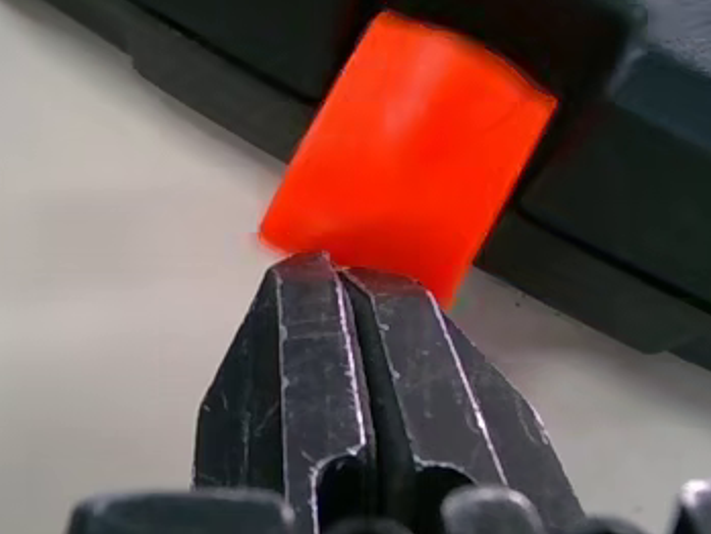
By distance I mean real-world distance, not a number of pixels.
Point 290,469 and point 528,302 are 9.8 centimetres apart.
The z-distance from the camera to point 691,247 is 11.5 centimetres.
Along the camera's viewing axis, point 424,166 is 10.5 centimetres out.
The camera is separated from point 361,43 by 11.0 centimetres.
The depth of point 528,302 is 15.4 centimetres.
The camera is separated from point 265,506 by 6.3 centimetres.
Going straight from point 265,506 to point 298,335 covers 2.3 centimetres.
